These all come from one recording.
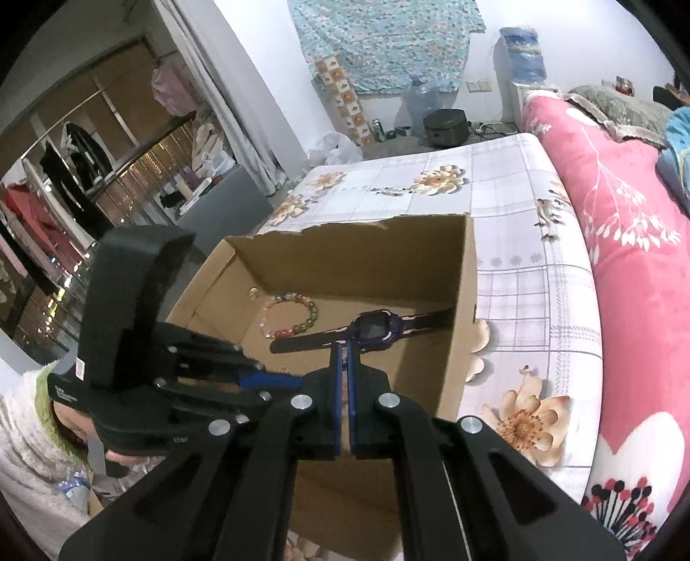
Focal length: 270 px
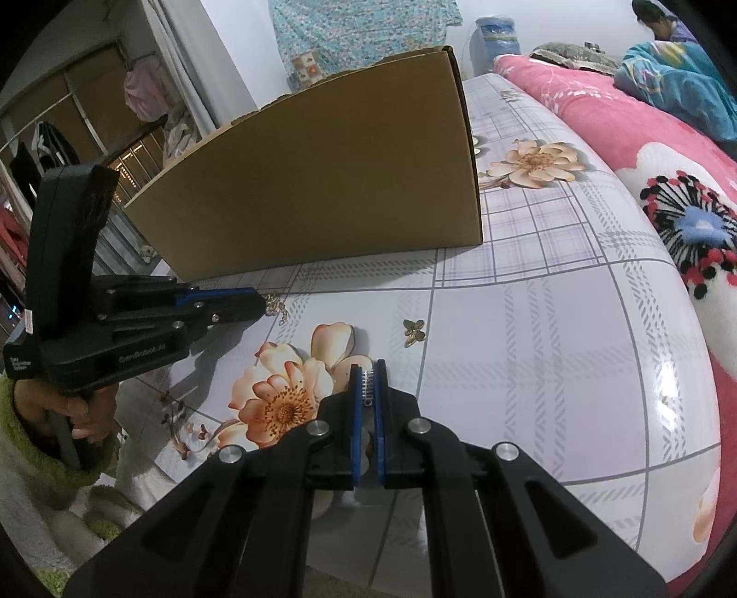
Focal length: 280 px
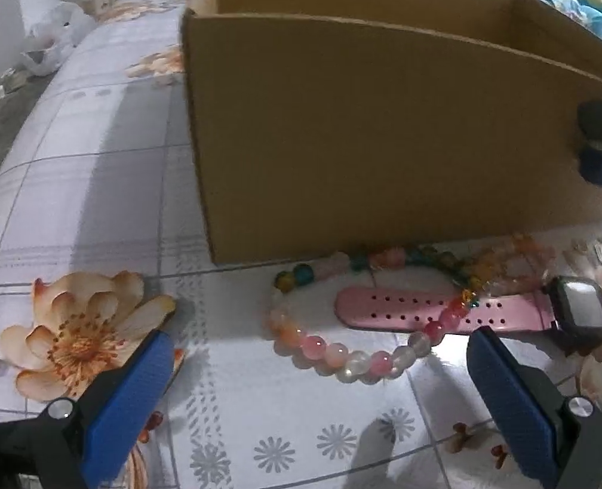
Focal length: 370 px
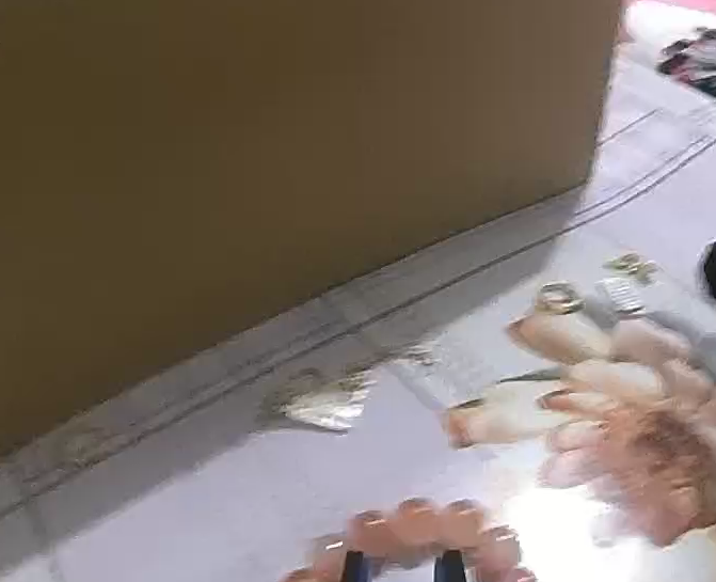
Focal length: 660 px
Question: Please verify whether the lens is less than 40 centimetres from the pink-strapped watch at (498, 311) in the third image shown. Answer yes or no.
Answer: Yes.

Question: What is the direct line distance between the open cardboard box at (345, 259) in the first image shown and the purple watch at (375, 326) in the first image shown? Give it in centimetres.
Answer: 7

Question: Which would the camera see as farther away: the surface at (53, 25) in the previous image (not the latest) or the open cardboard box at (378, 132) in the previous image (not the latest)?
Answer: surface at (53, 25) in the previous image (not the latest)

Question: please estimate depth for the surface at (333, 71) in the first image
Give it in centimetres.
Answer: 143

